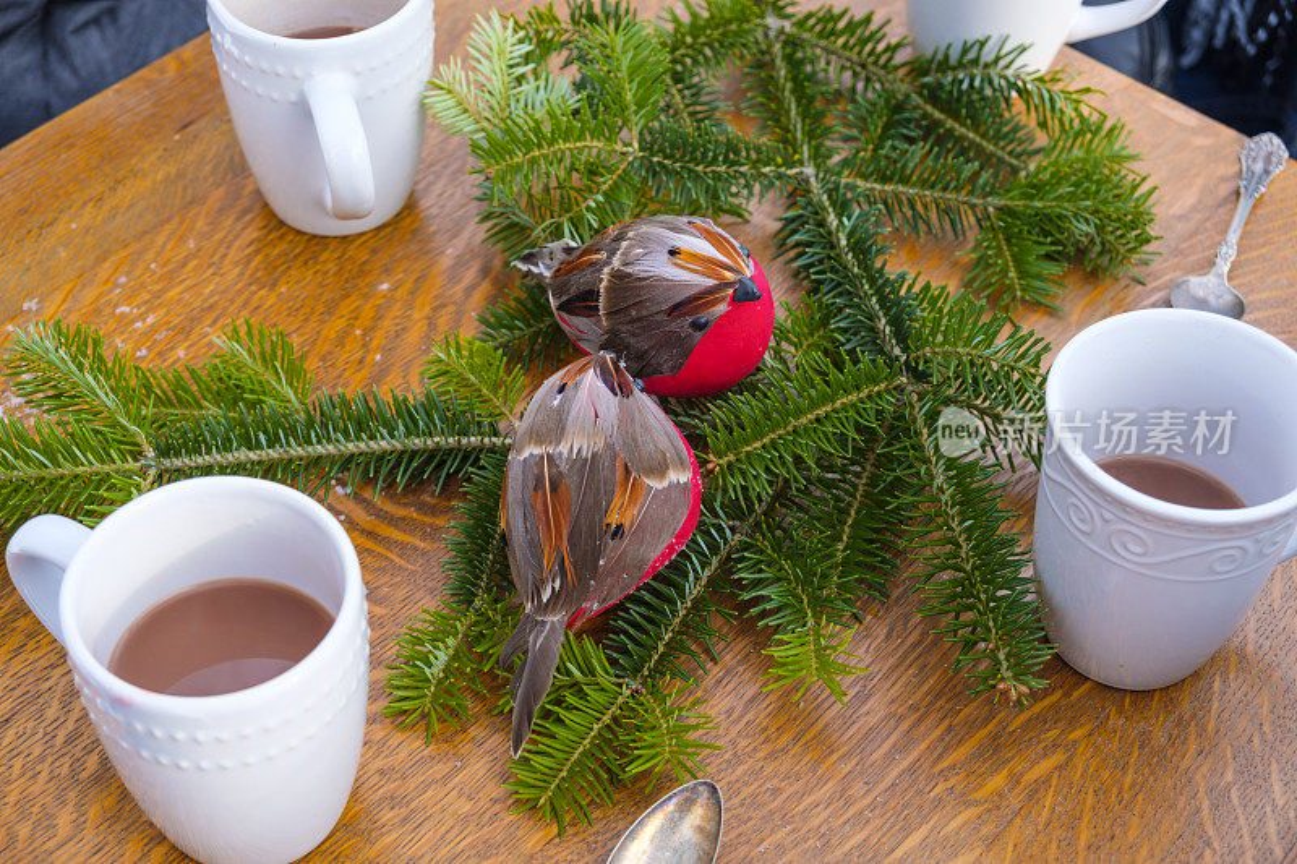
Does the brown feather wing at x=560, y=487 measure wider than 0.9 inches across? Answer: yep
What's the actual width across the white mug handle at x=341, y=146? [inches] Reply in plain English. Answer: 0.8 inches
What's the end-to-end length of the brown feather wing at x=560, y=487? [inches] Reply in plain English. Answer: Probably 3.6 inches.
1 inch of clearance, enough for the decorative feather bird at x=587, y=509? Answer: nope
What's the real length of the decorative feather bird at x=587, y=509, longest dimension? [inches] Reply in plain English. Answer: around 5.6 inches
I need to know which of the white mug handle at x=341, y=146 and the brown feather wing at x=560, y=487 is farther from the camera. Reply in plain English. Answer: The farther one is the white mug handle.
